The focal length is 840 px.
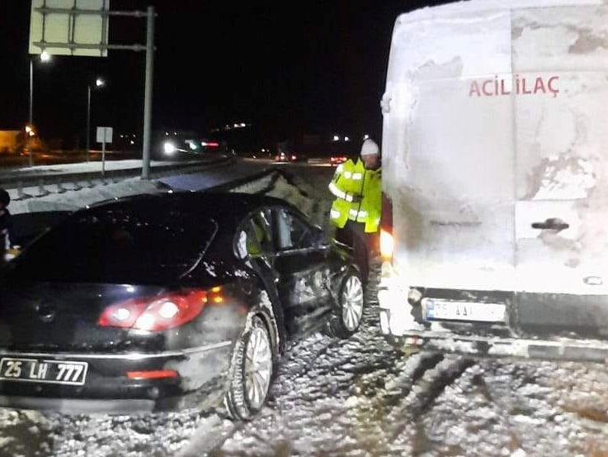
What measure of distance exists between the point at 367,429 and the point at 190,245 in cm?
160

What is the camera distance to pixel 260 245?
6.02 m

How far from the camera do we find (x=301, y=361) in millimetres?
6770

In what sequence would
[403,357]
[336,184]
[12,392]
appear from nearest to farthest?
[12,392] < [403,357] < [336,184]

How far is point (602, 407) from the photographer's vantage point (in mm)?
5541

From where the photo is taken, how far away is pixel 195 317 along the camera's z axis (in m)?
4.87

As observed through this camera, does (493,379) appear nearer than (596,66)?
No

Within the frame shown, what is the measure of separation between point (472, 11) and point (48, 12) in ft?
56.1

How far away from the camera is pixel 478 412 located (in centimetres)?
540

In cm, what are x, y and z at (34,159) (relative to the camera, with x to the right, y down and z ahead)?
(-1646, -418, 5157)

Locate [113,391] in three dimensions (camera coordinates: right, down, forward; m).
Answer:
(-1.06, 0.90, 4.67)

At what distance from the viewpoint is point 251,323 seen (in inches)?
211

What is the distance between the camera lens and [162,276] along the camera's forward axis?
498cm

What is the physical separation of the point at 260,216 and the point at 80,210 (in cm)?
133

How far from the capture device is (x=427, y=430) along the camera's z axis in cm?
509

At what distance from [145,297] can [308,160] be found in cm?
5050

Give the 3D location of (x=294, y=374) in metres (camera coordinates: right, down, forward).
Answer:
(-0.07, 1.11, 6.37)

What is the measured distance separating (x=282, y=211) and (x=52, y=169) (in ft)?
97.2

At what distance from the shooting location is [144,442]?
16.2 feet

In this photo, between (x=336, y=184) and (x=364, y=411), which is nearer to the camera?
(x=364, y=411)

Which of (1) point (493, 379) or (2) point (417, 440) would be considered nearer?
(2) point (417, 440)

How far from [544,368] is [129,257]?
331 cm

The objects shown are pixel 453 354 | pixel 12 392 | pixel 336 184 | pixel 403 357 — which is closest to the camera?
pixel 12 392
